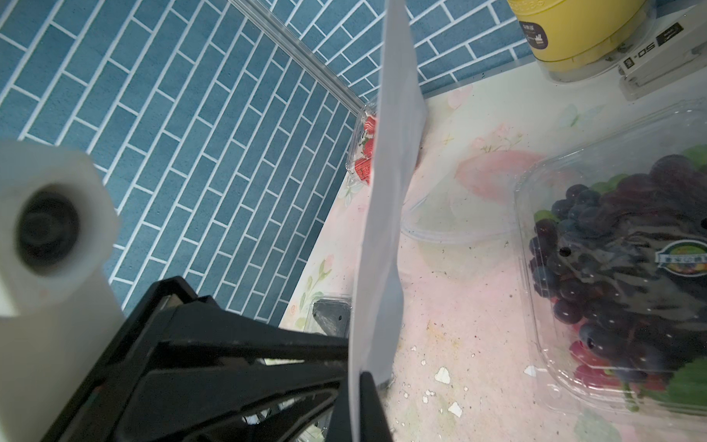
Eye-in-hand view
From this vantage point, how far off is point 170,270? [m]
About 0.605 m

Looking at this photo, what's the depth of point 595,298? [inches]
About 7.6 in

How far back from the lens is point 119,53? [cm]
About 51.9 cm

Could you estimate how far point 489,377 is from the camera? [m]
About 0.284 m

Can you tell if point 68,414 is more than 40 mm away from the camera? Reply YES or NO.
YES

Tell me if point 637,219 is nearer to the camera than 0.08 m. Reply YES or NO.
NO

